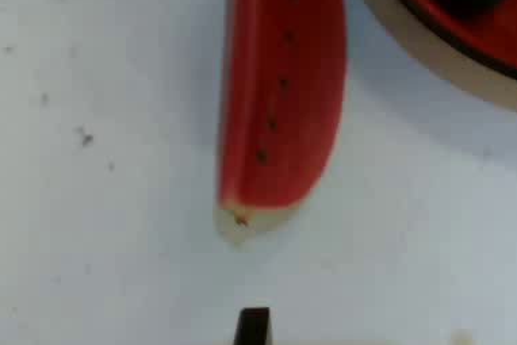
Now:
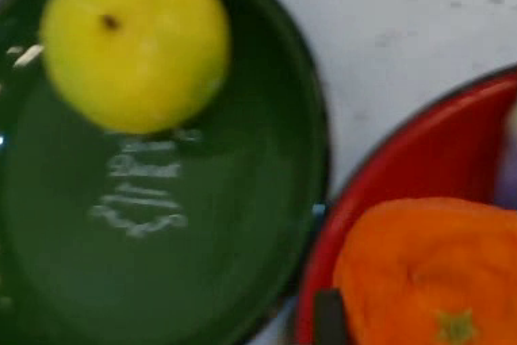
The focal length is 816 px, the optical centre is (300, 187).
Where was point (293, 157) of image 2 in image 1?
out of view
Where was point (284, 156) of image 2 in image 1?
out of view
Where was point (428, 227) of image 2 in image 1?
out of view
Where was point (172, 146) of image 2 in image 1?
out of view
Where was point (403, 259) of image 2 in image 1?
out of view
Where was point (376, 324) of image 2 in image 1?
out of view
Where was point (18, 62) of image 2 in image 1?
out of view
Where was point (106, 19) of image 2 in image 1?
out of view
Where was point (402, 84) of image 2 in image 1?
out of view
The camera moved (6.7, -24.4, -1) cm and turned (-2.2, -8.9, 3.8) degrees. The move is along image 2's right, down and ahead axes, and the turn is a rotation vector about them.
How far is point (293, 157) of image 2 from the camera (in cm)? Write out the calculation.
Match in image 1: out of view, so can't triangulate
Depth ≈ 38.9 cm
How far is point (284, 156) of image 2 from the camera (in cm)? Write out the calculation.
Match in image 1: out of view, so can't triangulate
Depth ≈ 39.4 cm
